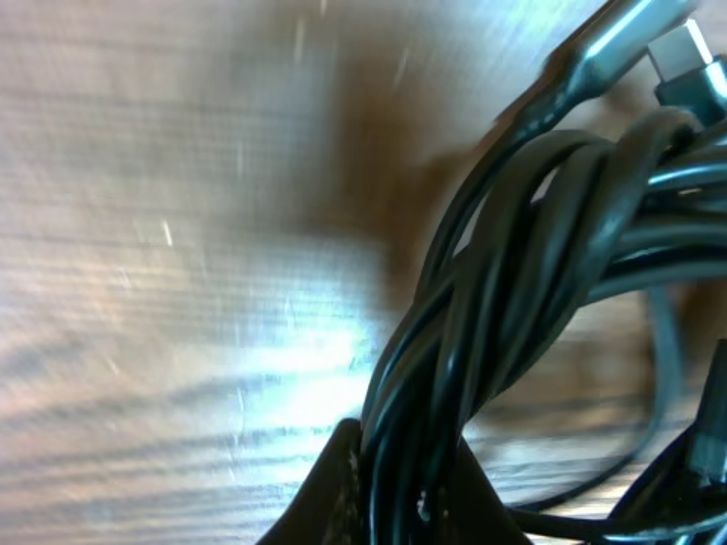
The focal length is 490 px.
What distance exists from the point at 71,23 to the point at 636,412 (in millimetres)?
157

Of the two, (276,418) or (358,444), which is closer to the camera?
(358,444)

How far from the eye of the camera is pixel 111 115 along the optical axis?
0.11m

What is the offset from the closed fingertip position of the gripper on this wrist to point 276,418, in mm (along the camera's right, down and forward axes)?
(-31, 5, 40)

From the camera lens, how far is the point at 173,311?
0.406ft

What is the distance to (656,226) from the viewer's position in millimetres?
75

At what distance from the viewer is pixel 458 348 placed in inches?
2.98

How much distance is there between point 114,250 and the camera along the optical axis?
0.12 metres

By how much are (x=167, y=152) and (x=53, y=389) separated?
7.4 centimetres

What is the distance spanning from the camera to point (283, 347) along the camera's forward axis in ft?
0.41

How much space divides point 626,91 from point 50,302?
0.14 m

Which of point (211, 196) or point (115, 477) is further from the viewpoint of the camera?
point (115, 477)

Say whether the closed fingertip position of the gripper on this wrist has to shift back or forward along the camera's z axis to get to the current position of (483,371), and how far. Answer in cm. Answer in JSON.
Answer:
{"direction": "back", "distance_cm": 1.9}

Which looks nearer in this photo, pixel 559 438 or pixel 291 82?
pixel 291 82

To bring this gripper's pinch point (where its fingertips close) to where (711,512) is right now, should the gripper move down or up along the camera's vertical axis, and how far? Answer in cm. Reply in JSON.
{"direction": "down", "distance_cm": 1.7}

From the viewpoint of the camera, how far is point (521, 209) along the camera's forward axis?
0.08m

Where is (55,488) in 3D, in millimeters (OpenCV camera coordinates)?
(-89, 63, 150)

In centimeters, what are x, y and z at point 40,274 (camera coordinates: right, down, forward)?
(-7.6, 0.1, 12.3)

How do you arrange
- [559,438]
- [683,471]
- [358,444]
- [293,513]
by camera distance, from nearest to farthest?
1. [293,513]
2. [358,444]
3. [683,471]
4. [559,438]

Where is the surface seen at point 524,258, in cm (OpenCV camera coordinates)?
(2.5, -0.2, 7.5)

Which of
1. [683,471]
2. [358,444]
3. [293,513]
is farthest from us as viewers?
[683,471]

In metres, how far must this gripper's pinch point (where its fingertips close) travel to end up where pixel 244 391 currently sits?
0.05

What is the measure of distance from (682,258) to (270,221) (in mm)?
82

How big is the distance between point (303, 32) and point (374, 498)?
0.287ft

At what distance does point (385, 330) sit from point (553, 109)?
2.46 inches

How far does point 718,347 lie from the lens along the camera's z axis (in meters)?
0.10

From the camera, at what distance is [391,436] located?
0.271 feet
